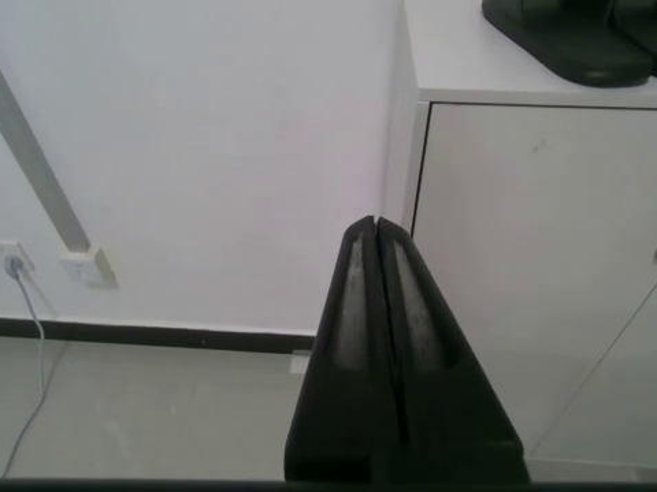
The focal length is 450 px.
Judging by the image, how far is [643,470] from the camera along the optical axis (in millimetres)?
835

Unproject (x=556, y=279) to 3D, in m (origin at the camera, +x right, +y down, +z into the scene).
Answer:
(0.240, 0.036, 0.465)

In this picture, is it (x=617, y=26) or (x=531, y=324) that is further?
(x=531, y=324)

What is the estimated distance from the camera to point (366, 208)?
78.4cm

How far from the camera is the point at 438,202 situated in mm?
400

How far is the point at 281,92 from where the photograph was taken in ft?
2.193

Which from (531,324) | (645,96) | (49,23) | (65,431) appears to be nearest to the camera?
(645,96)

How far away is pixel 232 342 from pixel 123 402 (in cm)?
26.9

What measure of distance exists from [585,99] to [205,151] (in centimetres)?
57.0

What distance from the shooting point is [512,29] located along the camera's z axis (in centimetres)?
38.2

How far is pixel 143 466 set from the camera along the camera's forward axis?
3.000 ft

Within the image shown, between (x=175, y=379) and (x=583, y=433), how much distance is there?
844mm

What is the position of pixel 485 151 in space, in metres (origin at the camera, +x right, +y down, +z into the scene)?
(0.127, -0.078, 0.363)

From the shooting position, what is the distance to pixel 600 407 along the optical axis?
2.154 ft

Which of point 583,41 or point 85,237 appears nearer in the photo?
point 583,41

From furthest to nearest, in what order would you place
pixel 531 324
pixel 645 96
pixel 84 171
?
pixel 84 171 → pixel 531 324 → pixel 645 96

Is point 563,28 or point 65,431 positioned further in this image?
point 65,431

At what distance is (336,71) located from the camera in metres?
0.640

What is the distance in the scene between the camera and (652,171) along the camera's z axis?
0.372 meters

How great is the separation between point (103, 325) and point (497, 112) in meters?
1.025

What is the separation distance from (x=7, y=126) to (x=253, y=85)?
1.342ft

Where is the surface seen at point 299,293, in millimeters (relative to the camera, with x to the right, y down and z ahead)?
(-66, 102, 953)

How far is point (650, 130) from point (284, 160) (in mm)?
515
